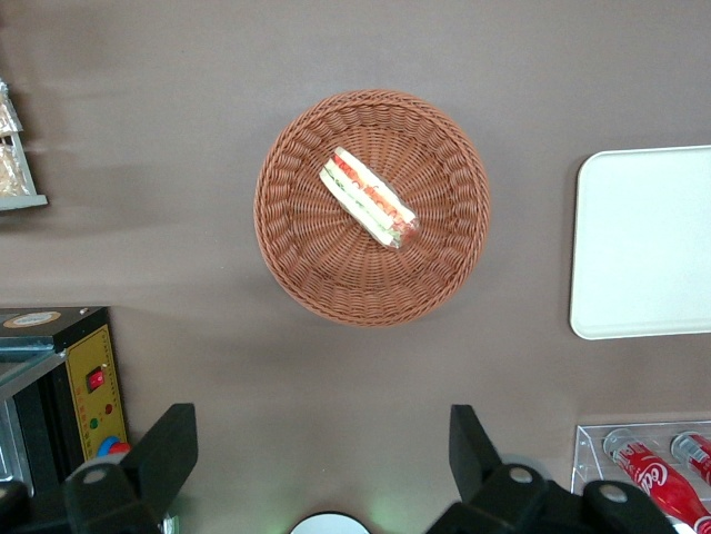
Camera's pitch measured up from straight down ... 12°
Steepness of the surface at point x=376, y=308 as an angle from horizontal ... 54°
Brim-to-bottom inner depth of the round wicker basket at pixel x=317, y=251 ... 0.047 metres
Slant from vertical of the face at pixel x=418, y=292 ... 40°
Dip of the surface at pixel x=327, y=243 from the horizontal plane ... 1°
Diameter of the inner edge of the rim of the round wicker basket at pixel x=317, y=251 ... 0.275 metres
